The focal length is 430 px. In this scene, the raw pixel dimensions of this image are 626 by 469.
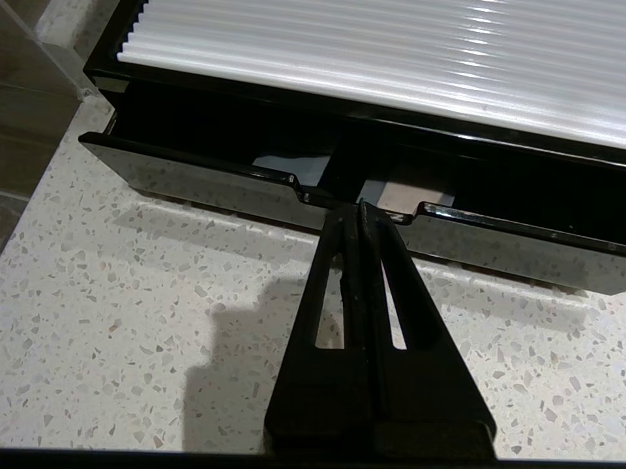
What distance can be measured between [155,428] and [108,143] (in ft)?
0.381

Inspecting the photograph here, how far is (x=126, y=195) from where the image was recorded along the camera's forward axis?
214 mm

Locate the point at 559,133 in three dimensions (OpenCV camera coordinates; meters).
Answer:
(0.078, -0.032, 0.132)

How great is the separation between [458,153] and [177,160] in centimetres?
9.9

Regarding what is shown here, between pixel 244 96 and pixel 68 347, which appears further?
pixel 68 347

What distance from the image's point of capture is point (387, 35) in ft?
0.495

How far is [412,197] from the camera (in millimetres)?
175

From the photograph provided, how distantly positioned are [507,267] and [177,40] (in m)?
0.154

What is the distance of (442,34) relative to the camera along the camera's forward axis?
14.9cm

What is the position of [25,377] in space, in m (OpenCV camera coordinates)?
(-0.127, 0.063, 0.187)

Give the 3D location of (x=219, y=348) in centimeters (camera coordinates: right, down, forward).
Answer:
(-4.1, 5.0, 18.5)

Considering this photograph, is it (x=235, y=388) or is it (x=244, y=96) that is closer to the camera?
(x=244, y=96)

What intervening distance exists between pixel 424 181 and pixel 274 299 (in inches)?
3.26

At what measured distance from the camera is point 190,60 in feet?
0.505

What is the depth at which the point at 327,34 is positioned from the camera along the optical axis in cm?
15.3

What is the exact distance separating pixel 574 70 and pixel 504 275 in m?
0.087

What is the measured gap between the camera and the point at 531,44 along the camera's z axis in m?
0.145

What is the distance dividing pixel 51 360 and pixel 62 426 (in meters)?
0.029

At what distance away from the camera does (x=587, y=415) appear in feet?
0.541

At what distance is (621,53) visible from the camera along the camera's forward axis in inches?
5.60

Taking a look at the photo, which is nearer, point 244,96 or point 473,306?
point 244,96
